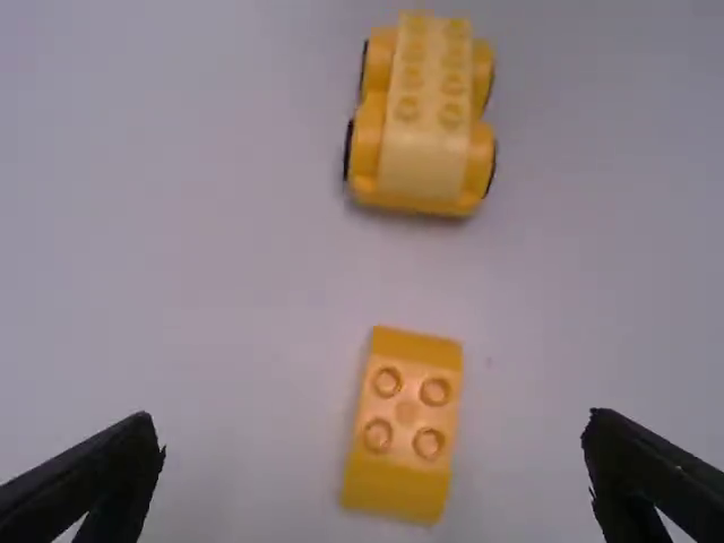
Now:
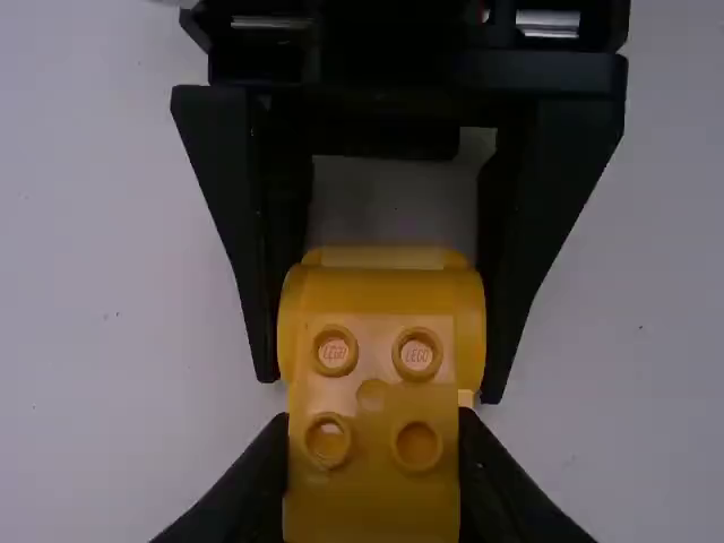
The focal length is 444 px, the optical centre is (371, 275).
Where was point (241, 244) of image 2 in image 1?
out of view
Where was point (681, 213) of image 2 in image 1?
[639, 58]
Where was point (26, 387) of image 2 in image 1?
[207, 76]
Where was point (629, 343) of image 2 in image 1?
[596, 114]
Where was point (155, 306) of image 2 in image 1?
[296, 48]
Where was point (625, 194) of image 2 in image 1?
[605, 42]
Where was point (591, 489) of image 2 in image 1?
[563, 177]
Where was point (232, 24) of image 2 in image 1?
out of view
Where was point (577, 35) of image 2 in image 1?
out of view
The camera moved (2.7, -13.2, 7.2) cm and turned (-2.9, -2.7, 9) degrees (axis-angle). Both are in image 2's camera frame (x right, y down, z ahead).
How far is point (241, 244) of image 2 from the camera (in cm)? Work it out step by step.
Match in image 1: out of view, so can't triangulate
Depth ≈ 10.7 cm
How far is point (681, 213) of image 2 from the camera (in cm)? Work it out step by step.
Match in image 1: (639, 58)
Lens distortion: small
Corrected for the turn = (639, 58) rotated by (2.9, 2.7, -9) degrees = (635, -21)
Parallax in y = -21 - 213 = -234 px
Pixels from centre = -21 - 275 = -296 px
Depth = (focal length * move down - pixels from centre * move ahead) / parallax = (444 * (-13.2) - (-296) * 7.2) / (-234) = (-5860.8 - (-2131.2)) / (-234) = -3729.6 / (-234) = 15.9 cm
